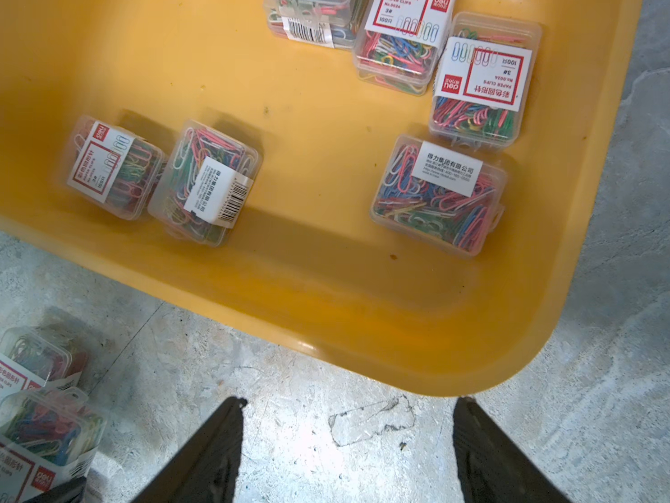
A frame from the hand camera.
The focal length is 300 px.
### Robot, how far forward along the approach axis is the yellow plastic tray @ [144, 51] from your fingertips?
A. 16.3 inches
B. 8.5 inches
B

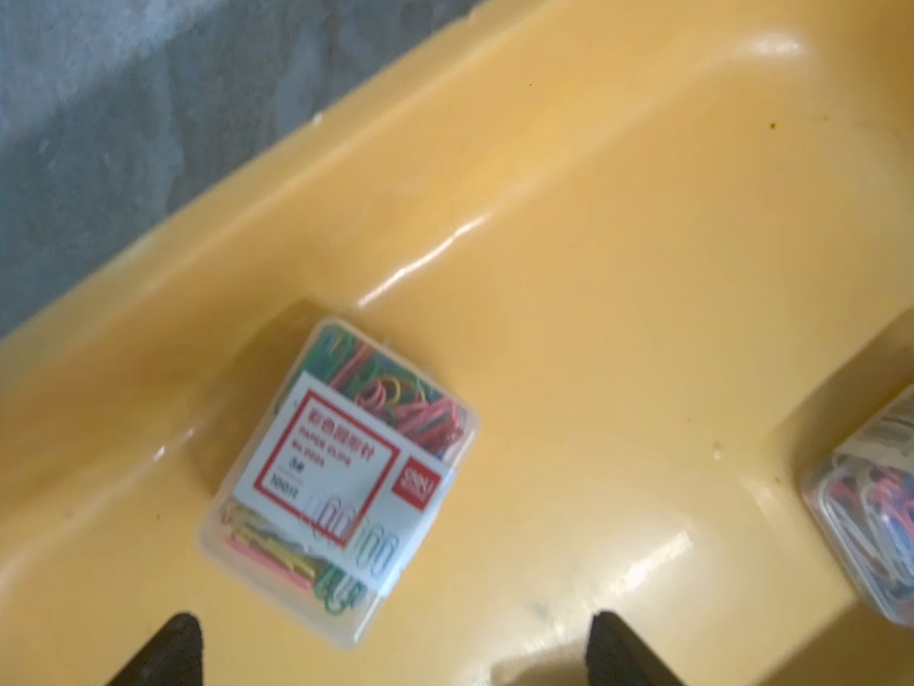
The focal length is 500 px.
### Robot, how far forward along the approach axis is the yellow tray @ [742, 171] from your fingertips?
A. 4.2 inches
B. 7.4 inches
A

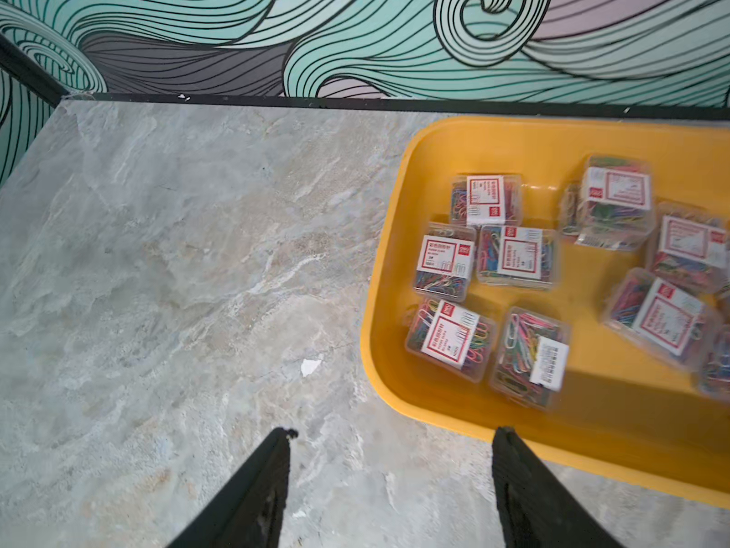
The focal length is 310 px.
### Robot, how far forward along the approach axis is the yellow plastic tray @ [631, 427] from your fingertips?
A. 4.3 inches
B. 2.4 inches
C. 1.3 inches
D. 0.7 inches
A

